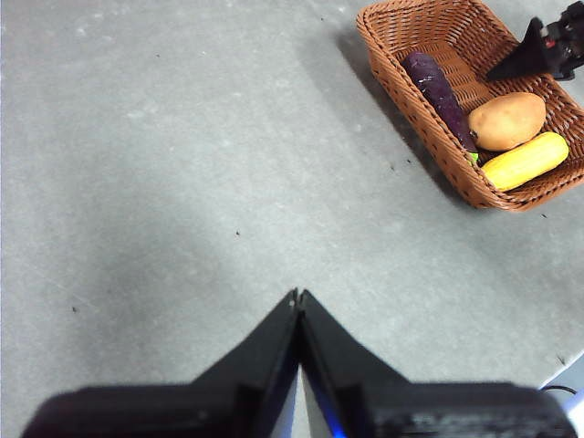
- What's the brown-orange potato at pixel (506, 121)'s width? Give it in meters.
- Just about 0.057 meters.
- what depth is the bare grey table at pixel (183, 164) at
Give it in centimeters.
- I'd say 41.5 centimeters.
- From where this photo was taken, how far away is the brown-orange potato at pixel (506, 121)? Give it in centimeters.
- Looks like 43.1 centimeters.
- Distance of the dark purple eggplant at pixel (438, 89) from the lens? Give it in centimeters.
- Looks like 45.9 centimeters.
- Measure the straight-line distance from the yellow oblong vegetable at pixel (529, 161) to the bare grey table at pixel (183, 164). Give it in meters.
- About 0.349 meters, straight-line.
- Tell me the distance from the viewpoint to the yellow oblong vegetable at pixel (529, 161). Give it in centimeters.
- Close to 42.2 centimeters.
